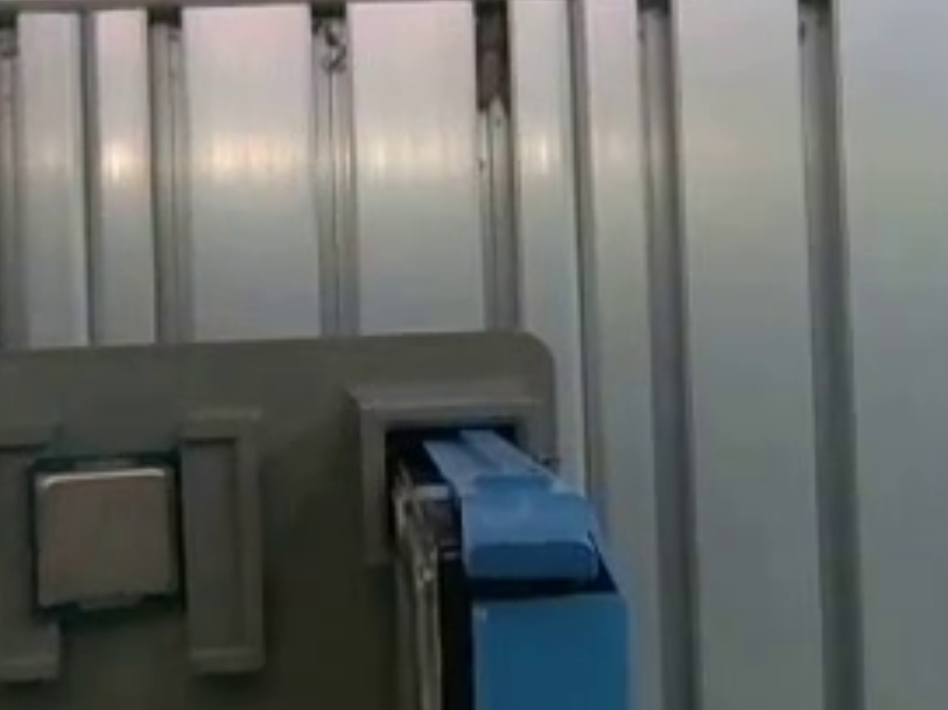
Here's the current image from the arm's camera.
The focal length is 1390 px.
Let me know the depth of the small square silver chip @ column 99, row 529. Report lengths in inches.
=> approximately 12.5 in
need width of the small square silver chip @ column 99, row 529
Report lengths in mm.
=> approximately 32 mm
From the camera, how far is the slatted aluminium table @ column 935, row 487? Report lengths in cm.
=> approximately 34.1 cm
